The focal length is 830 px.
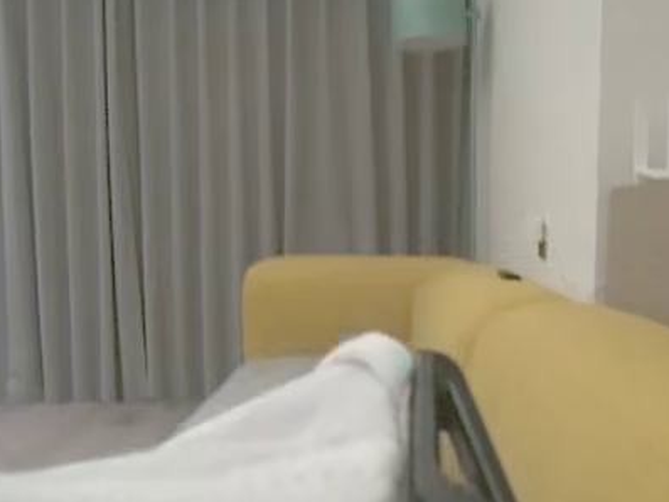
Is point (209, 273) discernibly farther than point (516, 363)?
Yes

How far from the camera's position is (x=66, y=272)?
3.757 meters

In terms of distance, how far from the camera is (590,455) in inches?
28.67

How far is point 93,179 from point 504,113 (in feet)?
6.085

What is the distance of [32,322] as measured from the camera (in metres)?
3.762

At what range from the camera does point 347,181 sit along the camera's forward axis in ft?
12.245

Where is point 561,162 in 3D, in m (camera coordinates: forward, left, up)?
(2.053, -0.565, 0.218)

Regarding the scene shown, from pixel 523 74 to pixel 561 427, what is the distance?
1.918 meters

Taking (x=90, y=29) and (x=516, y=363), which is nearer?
(x=516, y=363)

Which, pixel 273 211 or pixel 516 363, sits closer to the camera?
pixel 516 363

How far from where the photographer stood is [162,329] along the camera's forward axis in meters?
3.753

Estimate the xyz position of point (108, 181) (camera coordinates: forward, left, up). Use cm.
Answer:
(374.7, 98.1, 29.8)

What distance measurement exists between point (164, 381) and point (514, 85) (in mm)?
2045

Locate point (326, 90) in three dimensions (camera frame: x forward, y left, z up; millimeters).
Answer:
(3726, 32, 700)

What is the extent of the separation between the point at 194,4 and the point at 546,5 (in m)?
1.936

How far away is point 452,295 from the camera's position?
6.468 ft

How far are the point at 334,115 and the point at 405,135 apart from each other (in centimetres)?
32.4

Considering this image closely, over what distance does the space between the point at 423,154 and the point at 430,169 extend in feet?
0.240

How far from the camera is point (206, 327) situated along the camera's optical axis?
374.9 centimetres

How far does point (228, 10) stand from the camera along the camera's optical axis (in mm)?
3731

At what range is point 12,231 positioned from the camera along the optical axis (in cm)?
375.9
